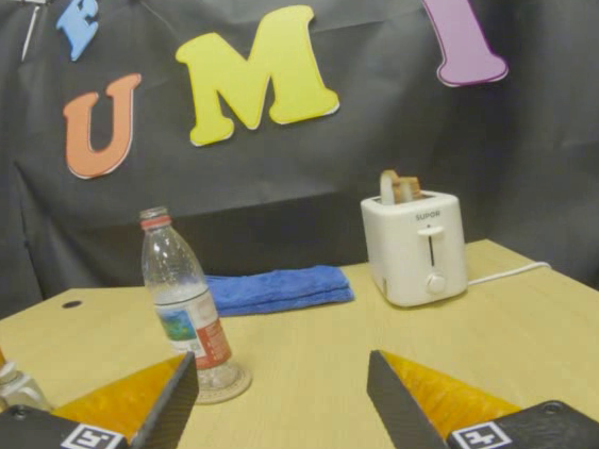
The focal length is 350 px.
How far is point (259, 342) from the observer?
1.462ft

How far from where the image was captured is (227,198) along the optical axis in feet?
2.390

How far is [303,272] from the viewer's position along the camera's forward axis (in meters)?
0.660

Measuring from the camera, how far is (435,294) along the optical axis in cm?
44.6

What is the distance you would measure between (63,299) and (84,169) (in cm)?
42.5

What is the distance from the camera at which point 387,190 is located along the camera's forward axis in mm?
544

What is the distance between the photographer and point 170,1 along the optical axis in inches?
28.79

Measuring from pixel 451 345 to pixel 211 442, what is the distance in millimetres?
277

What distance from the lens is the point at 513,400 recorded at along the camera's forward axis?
0.214 meters

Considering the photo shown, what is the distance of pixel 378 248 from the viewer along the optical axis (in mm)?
520

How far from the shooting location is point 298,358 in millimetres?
389

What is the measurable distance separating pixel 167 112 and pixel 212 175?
226 millimetres

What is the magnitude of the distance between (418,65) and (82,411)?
75.5 cm

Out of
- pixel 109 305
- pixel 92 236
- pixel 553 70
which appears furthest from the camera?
pixel 92 236

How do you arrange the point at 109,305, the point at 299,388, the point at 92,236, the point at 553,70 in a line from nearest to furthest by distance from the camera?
1. the point at 299,388
2. the point at 553,70
3. the point at 109,305
4. the point at 92,236

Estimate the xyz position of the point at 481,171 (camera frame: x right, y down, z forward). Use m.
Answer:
(0.371, -0.116, 0.616)

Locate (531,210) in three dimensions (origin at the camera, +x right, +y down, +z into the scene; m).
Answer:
(0.480, -0.027, 0.587)

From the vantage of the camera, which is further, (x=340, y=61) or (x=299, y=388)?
(x=340, y=61)

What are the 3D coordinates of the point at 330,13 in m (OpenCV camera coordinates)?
(0.077, -0.545, 0.639)

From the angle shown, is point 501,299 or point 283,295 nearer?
point 501,299

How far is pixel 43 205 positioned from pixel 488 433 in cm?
122.7

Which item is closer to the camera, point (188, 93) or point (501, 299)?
point (501, 299)

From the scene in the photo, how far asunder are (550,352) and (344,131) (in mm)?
568
